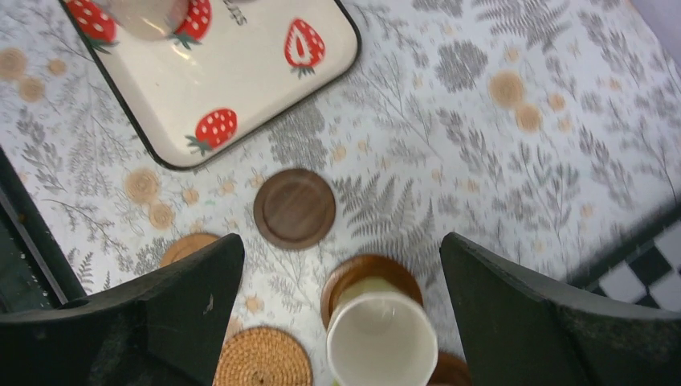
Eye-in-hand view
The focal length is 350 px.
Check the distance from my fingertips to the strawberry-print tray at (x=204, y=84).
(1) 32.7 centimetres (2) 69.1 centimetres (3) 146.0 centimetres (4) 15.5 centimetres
1
